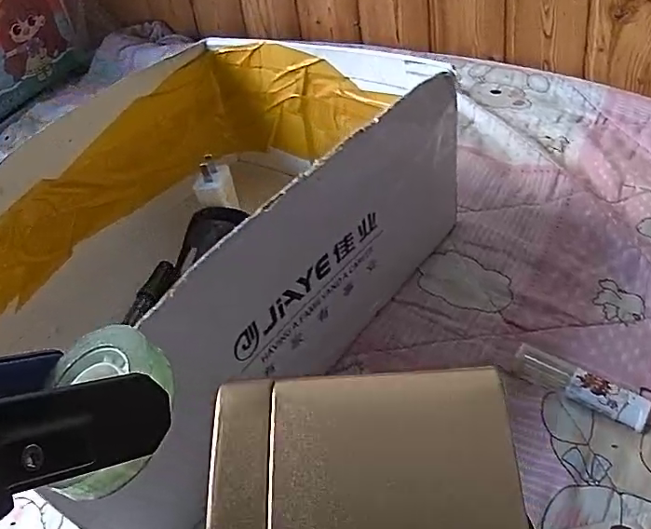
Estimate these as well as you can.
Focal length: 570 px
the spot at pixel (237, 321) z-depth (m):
0.224
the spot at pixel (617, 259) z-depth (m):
0.334
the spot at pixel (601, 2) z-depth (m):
0.481
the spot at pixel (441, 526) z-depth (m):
0.074
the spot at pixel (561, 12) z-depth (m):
0.512
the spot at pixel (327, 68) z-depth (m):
0.367
